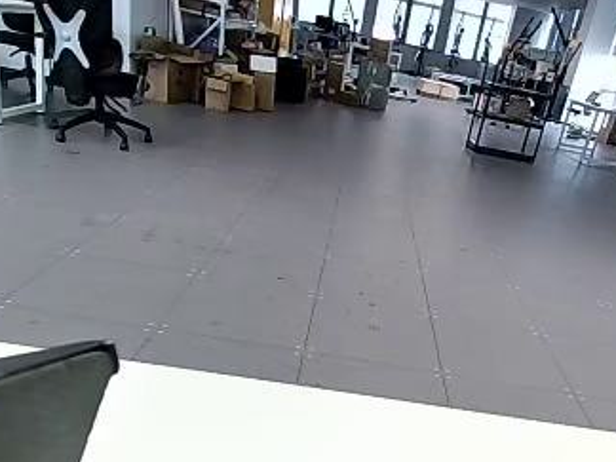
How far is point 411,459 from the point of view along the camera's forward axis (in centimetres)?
39.3

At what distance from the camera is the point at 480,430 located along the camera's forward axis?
1.413 feet

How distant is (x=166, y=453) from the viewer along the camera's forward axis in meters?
0.380

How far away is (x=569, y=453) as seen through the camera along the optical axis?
41.4 cm

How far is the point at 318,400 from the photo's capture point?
0.451 metres

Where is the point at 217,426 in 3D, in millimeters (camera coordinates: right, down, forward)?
(-65, 139, 410)

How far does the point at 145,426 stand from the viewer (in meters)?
0.403

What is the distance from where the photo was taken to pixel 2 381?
2.91 inches

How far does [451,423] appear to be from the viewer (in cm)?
43.6

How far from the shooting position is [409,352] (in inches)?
73.77
